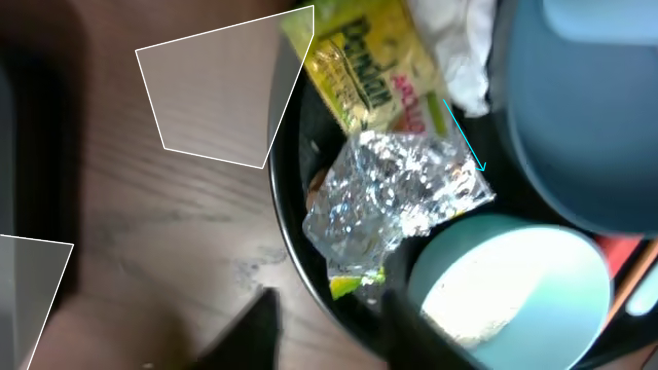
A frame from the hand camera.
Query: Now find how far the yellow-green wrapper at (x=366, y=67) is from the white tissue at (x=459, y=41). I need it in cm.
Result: 4.6
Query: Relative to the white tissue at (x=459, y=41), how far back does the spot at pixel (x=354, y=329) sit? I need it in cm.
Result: 5.8
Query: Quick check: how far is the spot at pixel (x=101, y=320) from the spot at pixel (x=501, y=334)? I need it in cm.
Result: 27.0
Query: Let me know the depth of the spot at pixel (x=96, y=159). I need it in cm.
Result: 18.0
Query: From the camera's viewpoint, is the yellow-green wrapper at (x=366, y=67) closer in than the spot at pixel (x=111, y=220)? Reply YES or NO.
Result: YES
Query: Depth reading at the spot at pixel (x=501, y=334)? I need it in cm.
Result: 23.5
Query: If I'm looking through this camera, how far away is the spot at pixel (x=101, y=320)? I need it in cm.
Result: 21.1
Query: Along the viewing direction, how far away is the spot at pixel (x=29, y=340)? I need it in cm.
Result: 17.4
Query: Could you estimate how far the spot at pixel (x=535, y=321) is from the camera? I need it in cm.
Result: 22.6
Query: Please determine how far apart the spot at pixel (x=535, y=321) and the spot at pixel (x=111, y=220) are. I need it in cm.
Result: 27.8
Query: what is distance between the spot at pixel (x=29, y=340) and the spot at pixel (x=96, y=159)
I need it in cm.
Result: 10.1
